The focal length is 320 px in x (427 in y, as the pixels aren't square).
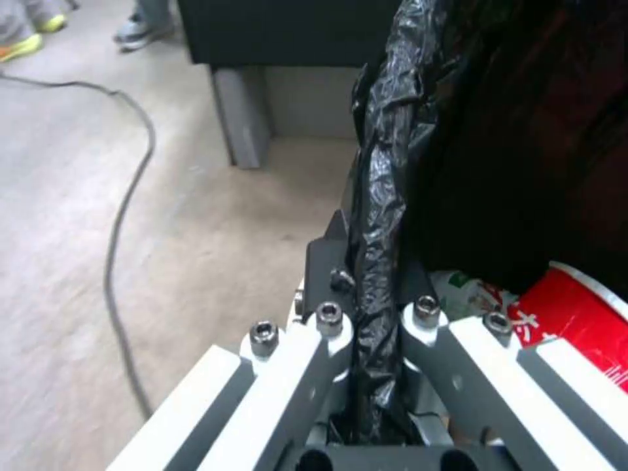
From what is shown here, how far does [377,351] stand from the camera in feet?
0.307

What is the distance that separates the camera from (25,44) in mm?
1247

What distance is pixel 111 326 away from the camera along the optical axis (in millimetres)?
518

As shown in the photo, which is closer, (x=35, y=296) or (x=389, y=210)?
(x=389, y=210)

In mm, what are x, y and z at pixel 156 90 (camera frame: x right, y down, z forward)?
(-494, -344, 1001)

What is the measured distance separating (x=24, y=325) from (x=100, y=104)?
2.102 ft

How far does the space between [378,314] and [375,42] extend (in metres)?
0.480

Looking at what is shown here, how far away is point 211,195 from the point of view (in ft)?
2.223

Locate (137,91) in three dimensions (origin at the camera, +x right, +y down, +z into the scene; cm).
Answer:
(-55.8, -34.4, 100.9)

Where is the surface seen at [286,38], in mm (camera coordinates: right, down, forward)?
(-43, -244, 527)

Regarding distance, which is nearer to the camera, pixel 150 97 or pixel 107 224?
pixel 107 224

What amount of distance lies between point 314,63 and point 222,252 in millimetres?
297

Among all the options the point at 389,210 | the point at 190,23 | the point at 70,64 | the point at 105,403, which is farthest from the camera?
the point at 70,64

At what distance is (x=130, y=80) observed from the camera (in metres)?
1.067

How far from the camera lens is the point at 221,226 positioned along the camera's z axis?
622mm

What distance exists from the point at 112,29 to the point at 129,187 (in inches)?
40.10

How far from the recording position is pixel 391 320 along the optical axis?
0.096 meters

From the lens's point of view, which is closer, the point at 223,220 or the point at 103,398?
the point at 103,398

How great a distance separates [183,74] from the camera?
3.452 ft

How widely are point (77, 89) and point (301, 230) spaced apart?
38.58 inches

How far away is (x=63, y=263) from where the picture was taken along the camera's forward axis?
608 millimetres

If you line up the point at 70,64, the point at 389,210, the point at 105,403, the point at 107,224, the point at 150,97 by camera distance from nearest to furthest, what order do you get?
1. the point at 389,210
2. the point at 105,403
3. the point at 107,224
4. the point at 150,97
5. the point at 70,64

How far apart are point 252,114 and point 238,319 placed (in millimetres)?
331
